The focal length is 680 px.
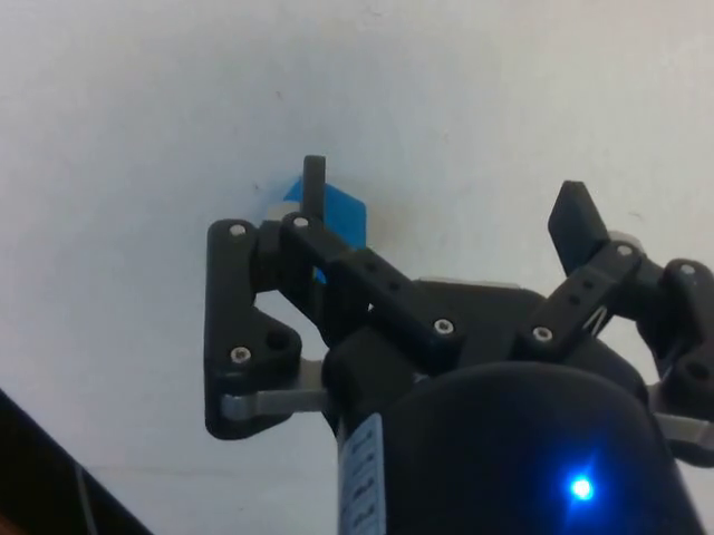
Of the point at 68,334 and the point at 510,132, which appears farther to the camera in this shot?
the point at 68,334

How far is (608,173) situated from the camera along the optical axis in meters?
0.440

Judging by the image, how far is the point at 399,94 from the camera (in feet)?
1.305

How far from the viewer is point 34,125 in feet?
1.344

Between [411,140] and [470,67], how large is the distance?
57mm

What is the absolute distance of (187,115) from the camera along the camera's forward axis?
0.406m

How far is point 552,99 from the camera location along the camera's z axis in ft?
1.319

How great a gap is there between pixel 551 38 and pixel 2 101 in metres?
0.315

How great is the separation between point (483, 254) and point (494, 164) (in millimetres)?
79

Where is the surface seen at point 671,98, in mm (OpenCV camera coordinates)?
(183, -106, 402)

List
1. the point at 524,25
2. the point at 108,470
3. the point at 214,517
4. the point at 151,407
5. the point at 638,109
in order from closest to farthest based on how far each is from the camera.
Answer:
the point at 524,25 → the point at 638,109 → the point at 151,407 → the point at 108,470 → the point at 214,517

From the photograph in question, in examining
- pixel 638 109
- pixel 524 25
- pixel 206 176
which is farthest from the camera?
pixel 206 176

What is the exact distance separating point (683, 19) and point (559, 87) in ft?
0.233

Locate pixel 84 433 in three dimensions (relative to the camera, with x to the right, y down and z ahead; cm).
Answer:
(-26.1, 14.6, 64.9)

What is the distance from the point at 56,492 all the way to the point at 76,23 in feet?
1.786

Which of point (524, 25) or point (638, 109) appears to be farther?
point (638, 109)

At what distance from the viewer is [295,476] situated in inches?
28.16

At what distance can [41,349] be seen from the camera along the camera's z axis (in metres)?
0.559

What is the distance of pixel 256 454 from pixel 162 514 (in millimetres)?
171

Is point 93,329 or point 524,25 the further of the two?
point 93,329

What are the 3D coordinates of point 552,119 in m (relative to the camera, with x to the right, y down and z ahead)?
(0.117, -0.096, 0.411)

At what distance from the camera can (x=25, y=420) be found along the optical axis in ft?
2.077

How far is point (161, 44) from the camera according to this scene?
1.228 feet
